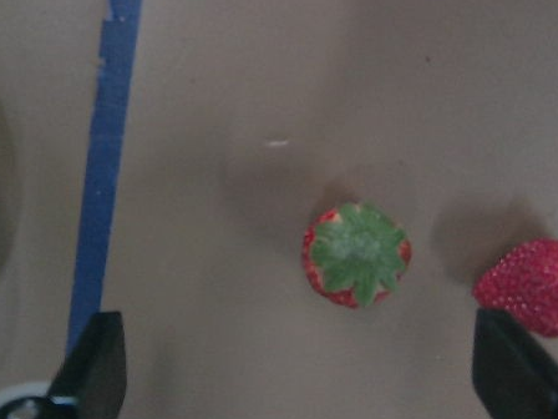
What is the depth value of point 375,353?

21.8 centimeters

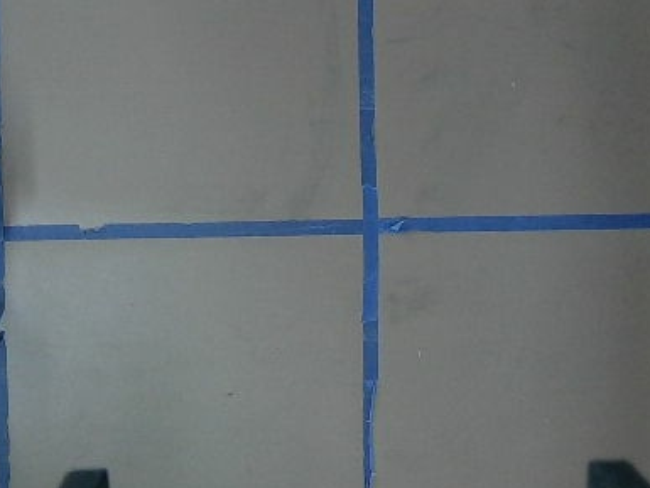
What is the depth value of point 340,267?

51.5 centimeters

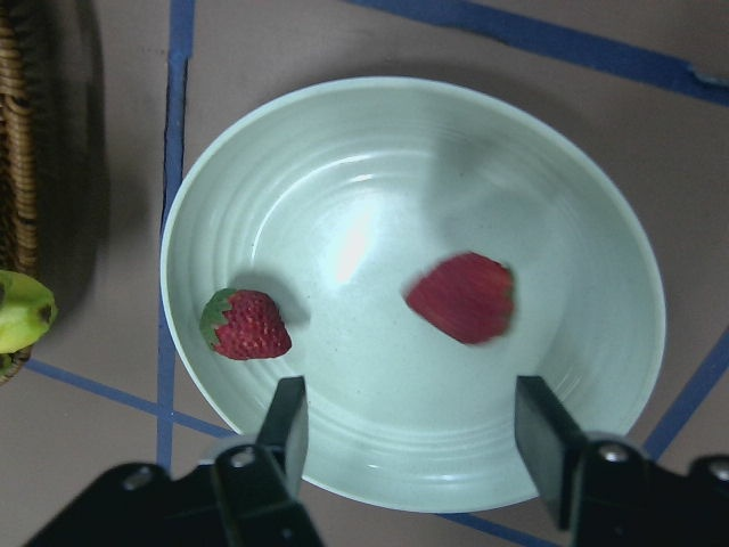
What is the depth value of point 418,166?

19.4 centimeters

